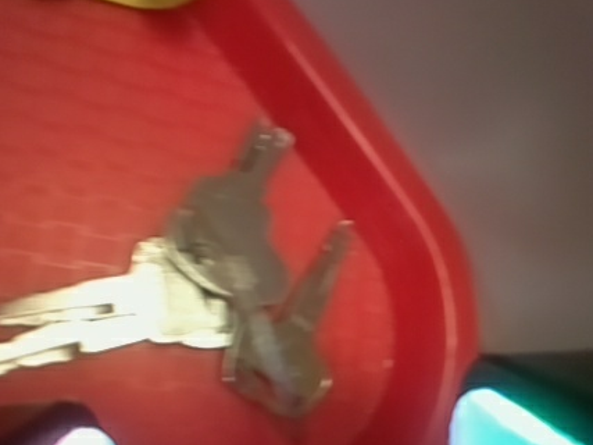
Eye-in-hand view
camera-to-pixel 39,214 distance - 4.1 in
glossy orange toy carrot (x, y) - no glossy orange toy carrot in this image
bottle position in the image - bottle not visible
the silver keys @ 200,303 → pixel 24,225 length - 1.7 in
